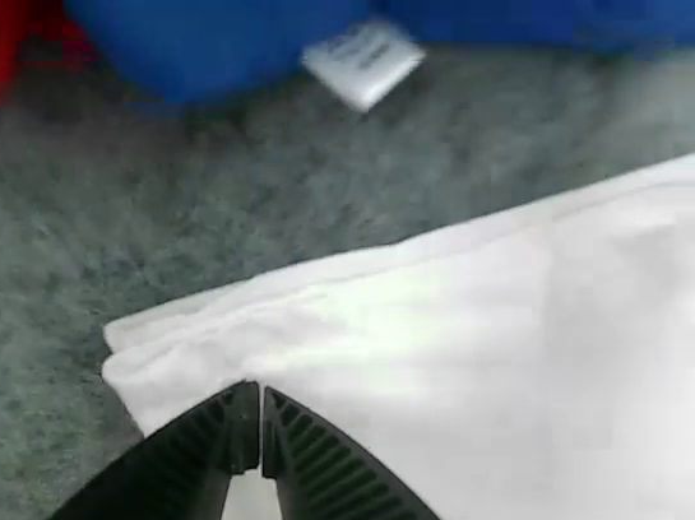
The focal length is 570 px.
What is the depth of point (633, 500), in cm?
15.5
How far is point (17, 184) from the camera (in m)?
0.123
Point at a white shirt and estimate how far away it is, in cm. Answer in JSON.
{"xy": [491, 384], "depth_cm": 14.2}
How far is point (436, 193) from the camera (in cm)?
13.0
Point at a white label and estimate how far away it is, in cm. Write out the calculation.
Pixel: (364, 65)
Opposite edges: (327, 88), (396, 25)
Span in pixels = √((396 - 327)² + (88 - 25)²) = 93 px
Actual span ≈ 1.7 cm
Distance from the camera = focal length × actual span / span in pixels = 570 × 1.7 / 93 = 10.4 cm
